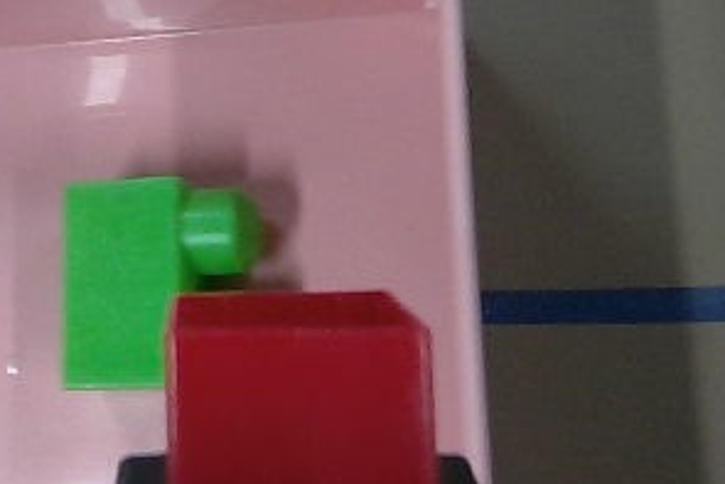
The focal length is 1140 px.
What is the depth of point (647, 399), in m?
0.327
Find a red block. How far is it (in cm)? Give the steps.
Pixel: (298, 463)
Endpoints: (168, 475), (436, 475)
Apparent size = 436 - 168 = 268 px
Real size ≈ 3.2 cm
Distance from the camera = focal length × real size / apparent size = 1140 × 3.2 / 268 = 13.6 cm
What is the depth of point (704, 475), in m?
0.319
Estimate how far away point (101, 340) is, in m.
0.340
